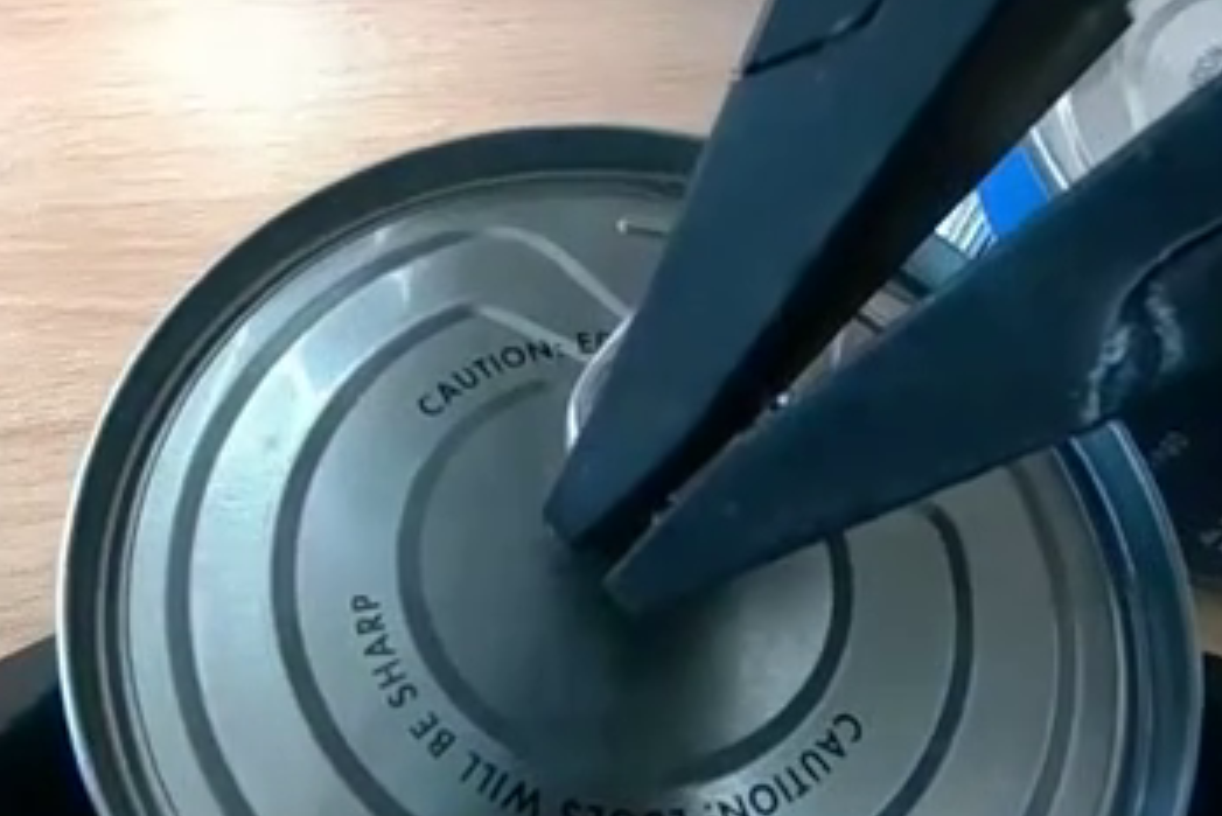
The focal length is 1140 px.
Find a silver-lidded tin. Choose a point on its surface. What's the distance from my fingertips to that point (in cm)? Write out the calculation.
Where the fingertips would meet: pixel (601, 650), depth ~ 11.0 cm
Silver-lidded tin: pixel (628, 691), depth ~ 8.3 cm
Forward = object depth - fingertip depth = 8.3 - 11.0 = -2.7 cm
Right of the fingertips ~ 0.0 cm
Down from the fingertips ~ -0.2 cm
Straight-line distance = sqrt(forward**2 + right**2 + down**2) = sqrt((-2.7)**2 + 0.0**2 + (-0.2)**2) = 2.7 cm
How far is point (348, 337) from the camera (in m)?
0.096
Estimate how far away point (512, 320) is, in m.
0.098
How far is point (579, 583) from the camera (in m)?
0.088
